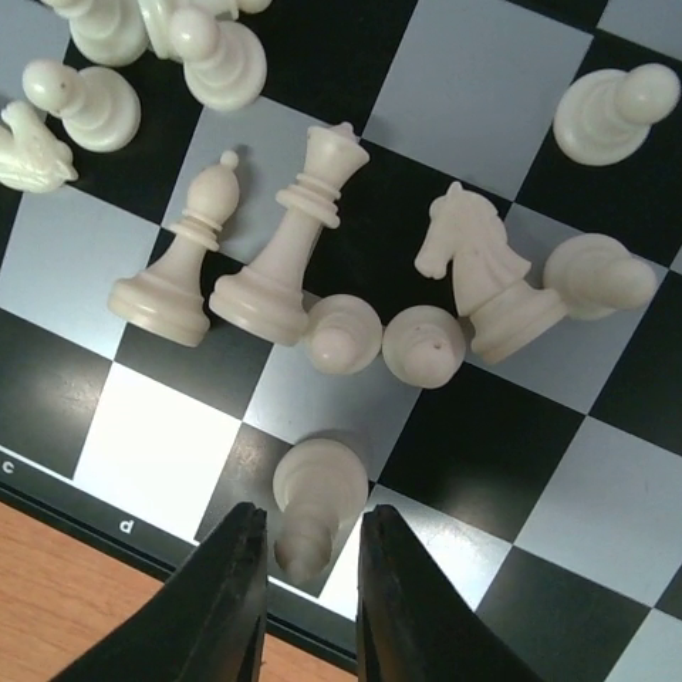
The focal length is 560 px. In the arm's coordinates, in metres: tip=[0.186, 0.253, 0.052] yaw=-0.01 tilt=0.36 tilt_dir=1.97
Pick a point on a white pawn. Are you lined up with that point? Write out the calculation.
White pawn: pixel (320, 490)
Where the gripper would land: (320, 527)
Error right in the image: about -0.001 m
Error up in the image: about 0.003 m
Image right, in the arm's axes = (cos(yaw), sin(yaw)) = (cos(-0.01), sin(-0.01)) = (1.000, -0.010)
Image up, in the arm's axes = (-sin(yaw), cos(yaw)) = (0.010, 1.000)
Move = error right * image right + error up * image up = -0.001 * (1.000, -0.010) + 0.003 * (0.010, 1.000) = (-0.001, 0.003) m
Goal = tip + move = (0.186, 0.253) + (-0.001, 0.003) = (0.185, 0.256) m
Length of the move = sqrt((-0.001)^2 + 0.003^2) = 0.003 m
Lined up (within 0.02 m)? 0.003 < 0.02, so yes
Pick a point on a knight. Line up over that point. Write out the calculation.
Knight: pixel (483, 270)
Where the gripper would land: (320, 527)
Error right in the image: about 0.028 m
Error up in the image: about 0.043 m
Image right, in the arm's axes = (cos(yaw), sin(yaw)) = (cos(-0.01), sin(-0.01)) = (1.000, -0.010)
Image up, in the arm's axes = (-sin(yaw), cos(yaw)) = (0.010, 1.000)
Move = error right * image right + error up * image up = 0.028 * (1.000, -0.010) + 0.043 * (0.010, 1.000) = (0.028, 0.043) m
Goal = tip + move = (0.186, 0.253) + (0.028, 0.043) = (0.214, 0.296) m
Length of the move = sqrt(0.028^2 + 0.043^2) = 0.051 m
Lined up to begin with (within 0.02 m)? 0.051 >= 0.02, so no
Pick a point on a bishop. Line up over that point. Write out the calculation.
Bishop: pixel (178, 270)
Where the gripper would land: (320, 527)
Error right in the image: about -0.027 m
Error up in the image: about 0.045 m
Image right, in the arm's axes = (cos(yaw), sin(yaw)) = (cos(-0.01), sin(-0.01)) = (1.000, -0.010)
Image up, in the arm's axes = (-sin(yaw), cos(yaw)) = (0.010, 1.000)
Move = error right * image right + error up * image up = -0.027 * (1.000, -0.010) + 0.045 * (0.010, 1.000) = (-0.027, 0.045) m
Goal = tip + move = (0.186, 0.253) + (-0.027, 0.045) = (0.159, 0.298) m
Length of the move = sqrt((-0.027)^2 + 0.045^2) = 0.052 m
Lined up to begin with (within 0.02 m)? 0.052 >= 0.02, so no
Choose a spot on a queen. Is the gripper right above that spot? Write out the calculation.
Queen: pixel (291, 235)
Where the gripper would land: (320, 527)
Error right in the image: about -0.007 m
Error up in the image: about 0.051 m
Image right, in the arm's axes = (cos(yaw), sin(yaw)) = (cos(-0.01), sin(-0.01)) = (1.000, -0.010)
Image up, in the arm's axes = (-sin(yaw), cos(yaw)) = (0.010, 1.000)
Move = error right * image right + error up * image up = -0.007 * (1.000, -0.010) + 0.051 * (0.010, 1.000) = (-0.006, 0.051) m
Goal = tip + move = (0.186, 0.253) + (-0.006, 0.051) = (0.180, 0.304) m
Length of the move = sqrt((-0.006)^2 + 0.051^2) = 0.051 m
Lined up (within 0.02 m)? 0.051 >= 0.02, so no
